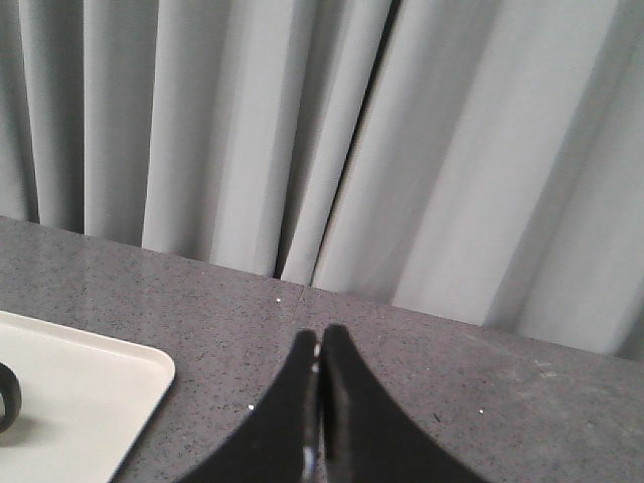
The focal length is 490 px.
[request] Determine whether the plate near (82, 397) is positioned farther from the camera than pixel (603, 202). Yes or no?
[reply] No
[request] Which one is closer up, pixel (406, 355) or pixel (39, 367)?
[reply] Pixel (39, 367)
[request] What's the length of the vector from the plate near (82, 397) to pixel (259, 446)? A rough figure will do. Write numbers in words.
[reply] Forty-two centimetres
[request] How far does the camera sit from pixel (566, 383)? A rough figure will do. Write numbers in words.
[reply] Fifty-eight centimetres
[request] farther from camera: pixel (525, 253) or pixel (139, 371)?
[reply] Pixel (525, 253)
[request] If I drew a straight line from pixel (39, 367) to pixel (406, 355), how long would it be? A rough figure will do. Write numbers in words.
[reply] Thirty-seven centimetres
